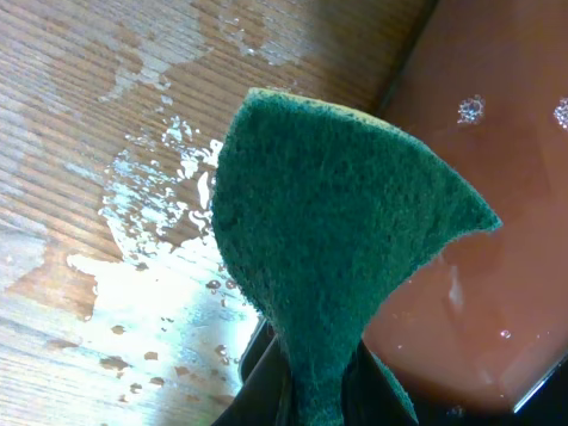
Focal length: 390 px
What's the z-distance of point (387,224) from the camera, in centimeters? 7.6
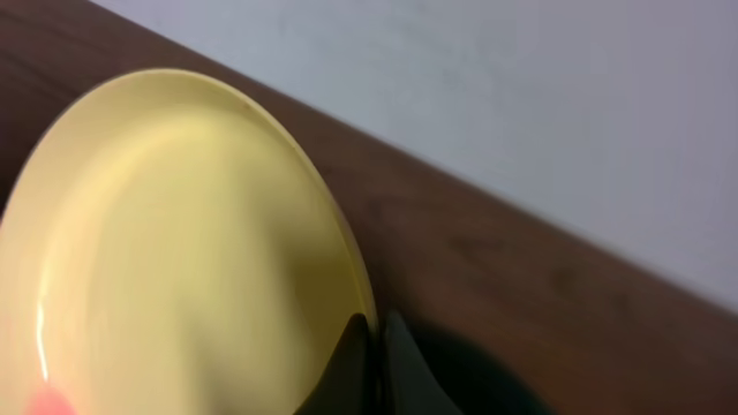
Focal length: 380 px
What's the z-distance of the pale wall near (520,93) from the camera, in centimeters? 37.9
